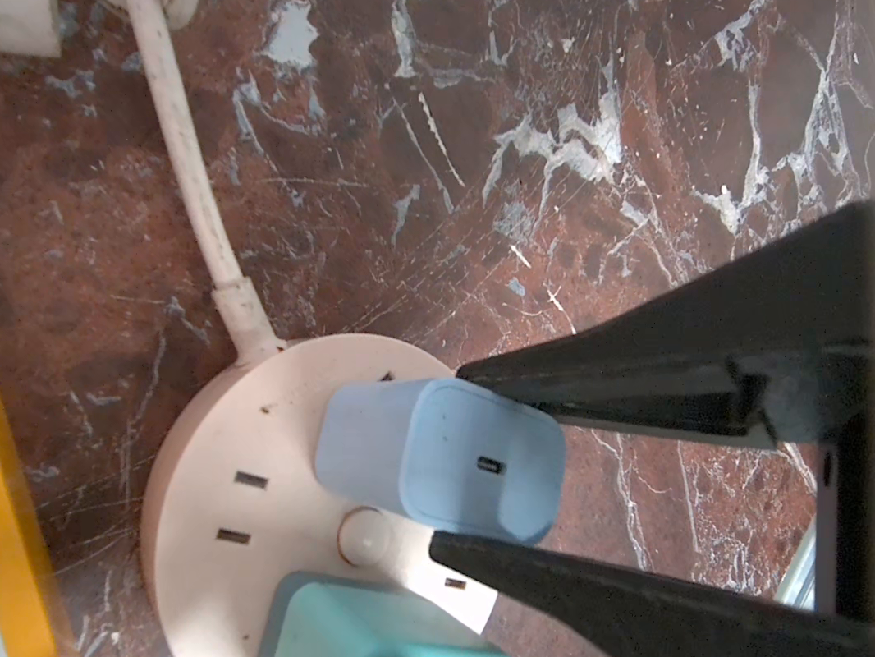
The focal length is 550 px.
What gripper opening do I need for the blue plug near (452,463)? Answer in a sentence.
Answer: The breadth of the blue plug near (452,463) is about 27 millimetres.
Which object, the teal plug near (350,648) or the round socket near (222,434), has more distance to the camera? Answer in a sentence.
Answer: Of the teal plug near (350,648) and the round socket near (222,434), the more remote from the camera is the round socket.
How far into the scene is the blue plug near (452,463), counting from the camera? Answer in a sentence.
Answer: In camera coordinates, the blue plug near (452,463) has a depth of 107 millimetres.
